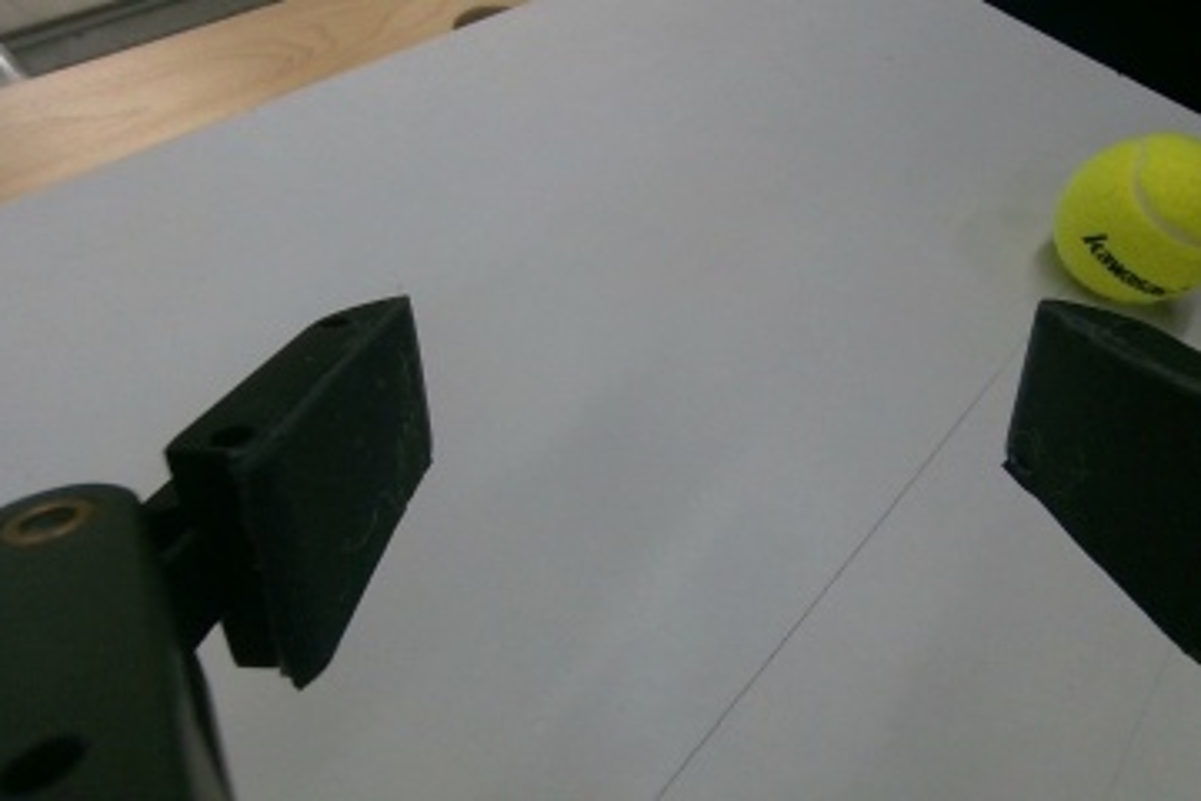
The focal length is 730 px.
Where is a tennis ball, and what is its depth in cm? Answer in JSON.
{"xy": [1152, 208], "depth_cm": 26.9}
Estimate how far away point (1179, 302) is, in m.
0.323
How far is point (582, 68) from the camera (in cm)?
35.3
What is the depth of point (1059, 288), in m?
0.316
